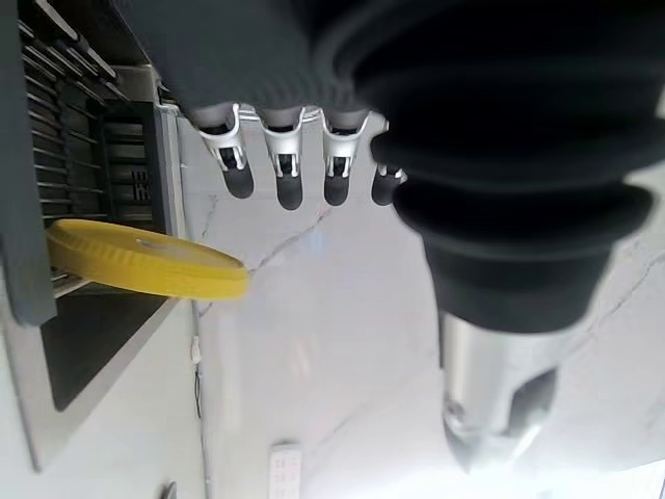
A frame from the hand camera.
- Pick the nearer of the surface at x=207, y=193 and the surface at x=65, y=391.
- The surface at x=65, y=391
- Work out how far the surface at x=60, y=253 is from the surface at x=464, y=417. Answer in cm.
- Approximately 32.1 centimetres
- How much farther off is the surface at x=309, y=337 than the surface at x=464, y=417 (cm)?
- Approximately 66.8 centimetres
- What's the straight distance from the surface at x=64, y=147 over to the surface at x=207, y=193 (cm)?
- Approximately 28.5 centimetres
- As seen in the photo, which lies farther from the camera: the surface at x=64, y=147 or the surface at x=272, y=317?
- The surface at x=272, y=317
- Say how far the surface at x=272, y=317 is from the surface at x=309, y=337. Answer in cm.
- Approximately 9.7 centimetres
